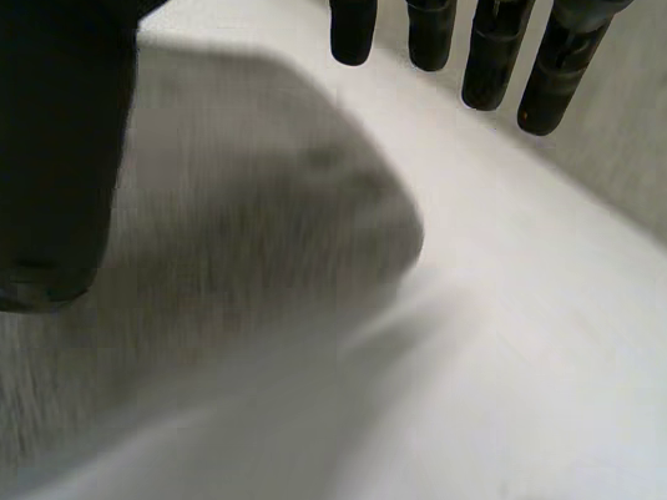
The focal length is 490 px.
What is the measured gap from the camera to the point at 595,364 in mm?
293

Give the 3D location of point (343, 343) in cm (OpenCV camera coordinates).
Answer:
(0.4, 4.1, 21.5)

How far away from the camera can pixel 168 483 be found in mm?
142

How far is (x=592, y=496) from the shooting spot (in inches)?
8.24

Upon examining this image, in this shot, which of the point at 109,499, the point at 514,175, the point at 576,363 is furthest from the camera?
the point at 514,175

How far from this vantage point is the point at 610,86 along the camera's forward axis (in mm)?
585

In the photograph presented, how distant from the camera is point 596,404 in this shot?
262 mm

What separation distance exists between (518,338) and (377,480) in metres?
0.143

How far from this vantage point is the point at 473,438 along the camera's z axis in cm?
20.6

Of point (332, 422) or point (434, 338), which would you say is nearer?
point (332, 422)

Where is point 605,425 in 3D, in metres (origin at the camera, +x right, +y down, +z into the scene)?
(0.139, 0.090, 0.251)

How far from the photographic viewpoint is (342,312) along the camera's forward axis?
0.231 meters

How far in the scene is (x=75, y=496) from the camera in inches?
5.23

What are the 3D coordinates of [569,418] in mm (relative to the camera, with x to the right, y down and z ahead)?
(117, 84, 244)

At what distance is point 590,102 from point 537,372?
0.469 metres

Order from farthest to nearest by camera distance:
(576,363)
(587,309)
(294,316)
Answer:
(587,309) → (576,363) → (294,316)

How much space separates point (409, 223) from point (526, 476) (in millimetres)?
171

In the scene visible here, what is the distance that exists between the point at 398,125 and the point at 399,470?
14.72 inches

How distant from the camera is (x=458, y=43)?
0.684 meters

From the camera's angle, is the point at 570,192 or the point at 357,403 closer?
the point at 357,403

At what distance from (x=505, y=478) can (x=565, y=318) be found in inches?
6.19

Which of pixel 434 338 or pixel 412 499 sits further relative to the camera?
pixel 434 338

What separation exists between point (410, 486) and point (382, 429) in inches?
0.89
